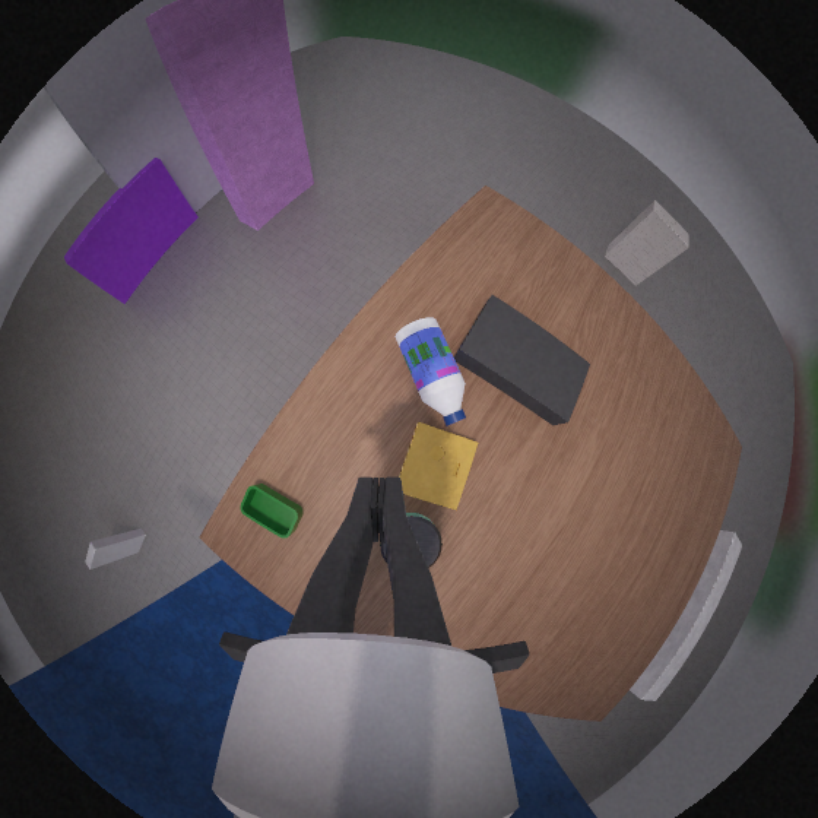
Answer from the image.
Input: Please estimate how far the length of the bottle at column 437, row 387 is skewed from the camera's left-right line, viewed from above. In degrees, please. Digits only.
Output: 68
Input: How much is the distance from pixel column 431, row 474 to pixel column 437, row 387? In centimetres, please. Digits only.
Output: 12
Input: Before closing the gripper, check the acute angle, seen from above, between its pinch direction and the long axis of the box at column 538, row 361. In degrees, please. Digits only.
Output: 32
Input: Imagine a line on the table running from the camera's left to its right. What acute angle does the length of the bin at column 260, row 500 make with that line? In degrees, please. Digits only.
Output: 26
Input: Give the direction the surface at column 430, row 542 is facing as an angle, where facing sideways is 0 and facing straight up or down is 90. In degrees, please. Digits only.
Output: 90
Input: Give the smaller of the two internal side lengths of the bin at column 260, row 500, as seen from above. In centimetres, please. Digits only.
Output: 4
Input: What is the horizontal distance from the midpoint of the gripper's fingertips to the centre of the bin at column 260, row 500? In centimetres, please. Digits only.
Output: 17
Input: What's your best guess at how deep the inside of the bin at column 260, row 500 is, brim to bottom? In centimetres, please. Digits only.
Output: 3
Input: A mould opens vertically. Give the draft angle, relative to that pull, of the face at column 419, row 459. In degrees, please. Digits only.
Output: 90
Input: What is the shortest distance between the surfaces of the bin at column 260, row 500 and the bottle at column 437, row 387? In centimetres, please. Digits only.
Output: 23
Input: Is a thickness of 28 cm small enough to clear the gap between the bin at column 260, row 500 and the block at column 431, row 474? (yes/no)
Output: no
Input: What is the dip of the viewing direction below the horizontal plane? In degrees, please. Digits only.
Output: 80
